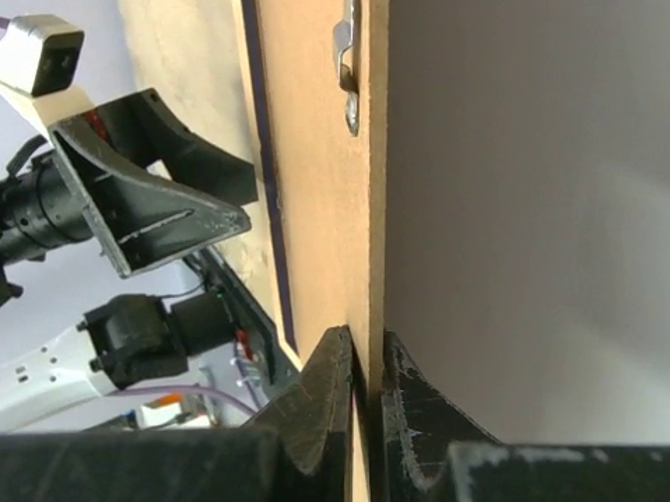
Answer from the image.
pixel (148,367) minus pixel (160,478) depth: 0.577 m
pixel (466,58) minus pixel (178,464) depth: 0.187 m
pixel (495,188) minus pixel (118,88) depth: -0.571 m
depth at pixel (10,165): 0.405 m
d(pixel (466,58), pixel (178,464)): 0.213 m
